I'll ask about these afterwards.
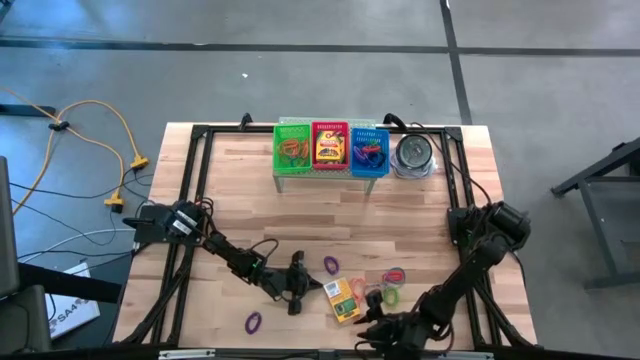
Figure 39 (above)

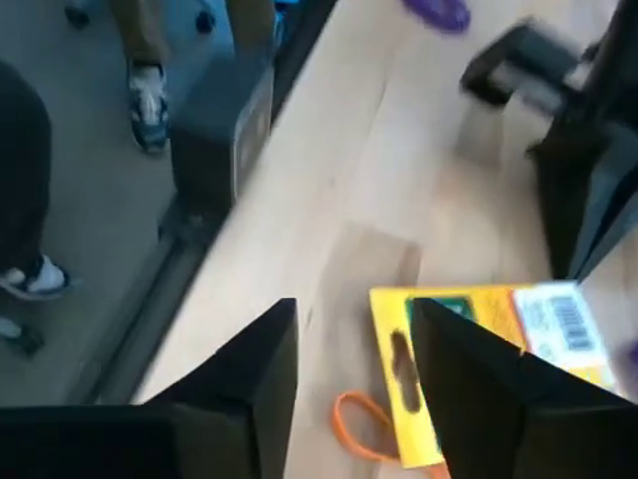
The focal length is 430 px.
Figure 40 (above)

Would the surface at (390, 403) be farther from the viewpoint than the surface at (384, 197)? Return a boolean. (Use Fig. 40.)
false

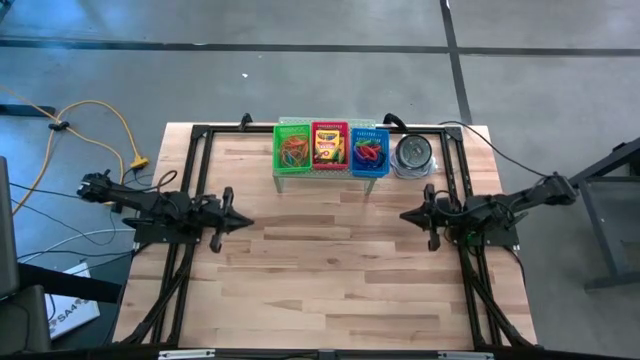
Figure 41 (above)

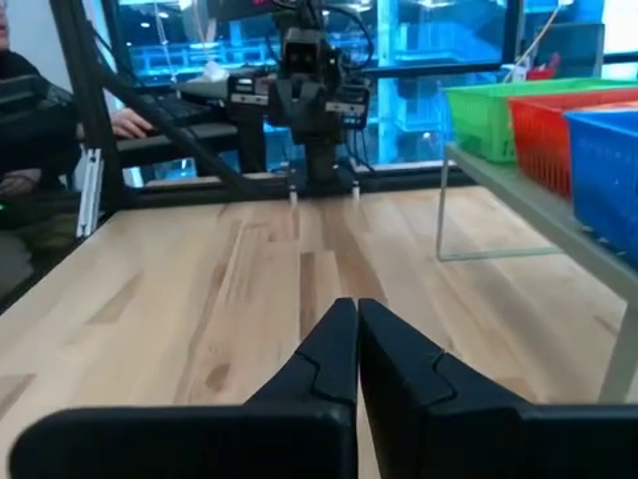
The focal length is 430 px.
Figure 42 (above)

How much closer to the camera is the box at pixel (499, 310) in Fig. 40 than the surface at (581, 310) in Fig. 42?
20.4 cm

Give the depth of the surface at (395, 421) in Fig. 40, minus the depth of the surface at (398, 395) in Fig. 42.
9.7 cm

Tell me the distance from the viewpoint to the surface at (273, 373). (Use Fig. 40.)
approx. 7.0 cm

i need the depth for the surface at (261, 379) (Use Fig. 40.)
approx. 6.4 cm

